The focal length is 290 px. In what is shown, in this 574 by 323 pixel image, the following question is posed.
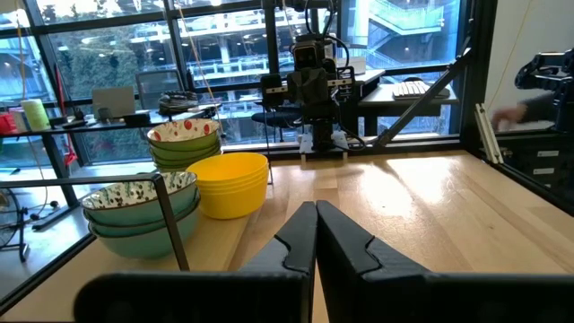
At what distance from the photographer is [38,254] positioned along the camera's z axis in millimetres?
2016

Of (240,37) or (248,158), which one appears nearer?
(248,158)

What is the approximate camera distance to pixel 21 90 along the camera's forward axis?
10.392 ft

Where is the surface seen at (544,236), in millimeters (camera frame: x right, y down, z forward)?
(337, 95, 380)

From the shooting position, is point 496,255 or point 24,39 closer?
point 496,255

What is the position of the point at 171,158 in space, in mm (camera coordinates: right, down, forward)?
(-190, -10, 466)

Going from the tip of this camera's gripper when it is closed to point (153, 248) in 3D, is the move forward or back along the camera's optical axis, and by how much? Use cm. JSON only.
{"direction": "forward", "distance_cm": 19.3}

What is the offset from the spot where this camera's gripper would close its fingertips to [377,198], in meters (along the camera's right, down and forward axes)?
(0.149, 0.043, 0.419)

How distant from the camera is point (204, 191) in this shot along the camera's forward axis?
0.380 metres

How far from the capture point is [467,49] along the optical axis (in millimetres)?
654

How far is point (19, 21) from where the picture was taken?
9.764ft

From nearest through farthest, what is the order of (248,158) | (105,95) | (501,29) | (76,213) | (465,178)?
(248,158) → (465,178) → (501,29) → (105,95) → (76,213)

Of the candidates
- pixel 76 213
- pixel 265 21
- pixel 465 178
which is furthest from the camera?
pixel 76 213

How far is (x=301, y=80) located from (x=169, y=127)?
26.7cm

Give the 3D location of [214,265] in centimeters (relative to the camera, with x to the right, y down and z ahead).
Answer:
(-8.1, 10.9, 31.5)

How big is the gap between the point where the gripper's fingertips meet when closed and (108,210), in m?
0.239

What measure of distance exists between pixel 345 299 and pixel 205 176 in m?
0.393

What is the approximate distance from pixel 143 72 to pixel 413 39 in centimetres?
292.7

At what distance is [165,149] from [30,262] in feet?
7.296

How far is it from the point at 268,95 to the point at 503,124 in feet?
2.032

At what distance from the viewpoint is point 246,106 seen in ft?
10.778

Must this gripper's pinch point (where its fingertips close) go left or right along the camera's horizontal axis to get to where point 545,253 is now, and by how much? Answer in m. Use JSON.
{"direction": "right", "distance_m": 0.299}

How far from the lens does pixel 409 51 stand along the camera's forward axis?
3.061 meters

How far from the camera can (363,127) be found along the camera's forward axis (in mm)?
1214

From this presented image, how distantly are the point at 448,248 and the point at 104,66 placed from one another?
3775 mm

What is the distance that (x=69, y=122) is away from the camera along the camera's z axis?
2238 millimetres

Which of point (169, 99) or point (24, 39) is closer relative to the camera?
point (169, 99)
